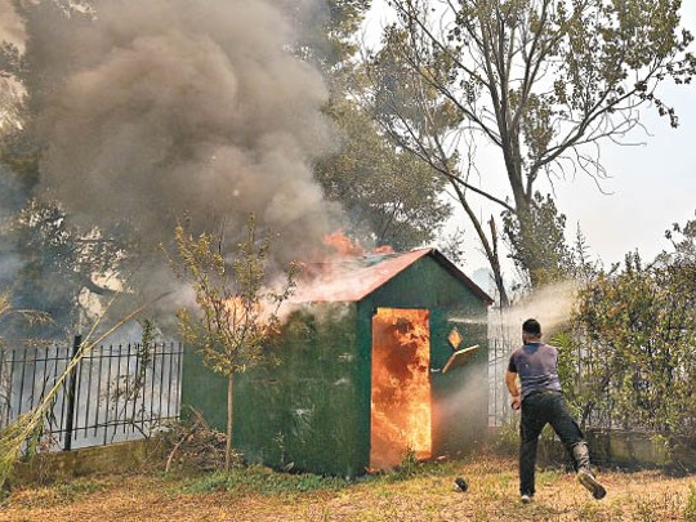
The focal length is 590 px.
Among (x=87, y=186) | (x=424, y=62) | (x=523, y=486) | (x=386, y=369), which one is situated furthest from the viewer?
(x=424, y=62)

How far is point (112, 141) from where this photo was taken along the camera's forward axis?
14350 millimetres

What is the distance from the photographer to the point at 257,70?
16.5 meters

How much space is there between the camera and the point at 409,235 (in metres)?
26.4

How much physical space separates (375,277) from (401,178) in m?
15.7

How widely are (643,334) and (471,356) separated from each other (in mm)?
3110

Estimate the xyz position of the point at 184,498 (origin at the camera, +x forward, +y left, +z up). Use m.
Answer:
(8.53, 2.36, -3.44)

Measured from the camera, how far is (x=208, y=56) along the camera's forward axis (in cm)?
1517

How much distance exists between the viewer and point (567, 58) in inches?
685

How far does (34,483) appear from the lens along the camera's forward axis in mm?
9126

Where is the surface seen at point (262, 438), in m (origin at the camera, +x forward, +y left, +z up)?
(10.28, 1.50, -3.12)

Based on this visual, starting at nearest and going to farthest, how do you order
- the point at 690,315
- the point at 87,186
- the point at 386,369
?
1. the point at 690,315
2. the point at 386,369
3. the point at 87,186

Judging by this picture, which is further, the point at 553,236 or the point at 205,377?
the point at 553,236

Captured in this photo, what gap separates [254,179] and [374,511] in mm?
8837

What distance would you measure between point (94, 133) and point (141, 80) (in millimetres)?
1772

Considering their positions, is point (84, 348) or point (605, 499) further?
point (84, 348)

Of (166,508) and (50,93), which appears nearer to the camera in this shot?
(166,508)

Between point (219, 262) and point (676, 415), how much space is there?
7405 mm

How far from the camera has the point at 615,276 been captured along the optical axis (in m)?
9.84

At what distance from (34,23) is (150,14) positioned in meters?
4.13

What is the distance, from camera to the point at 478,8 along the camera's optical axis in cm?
1791

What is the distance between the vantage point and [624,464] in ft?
31.4

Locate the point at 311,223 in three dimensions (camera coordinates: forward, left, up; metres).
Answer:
(13.43, 0.84, 0.86)
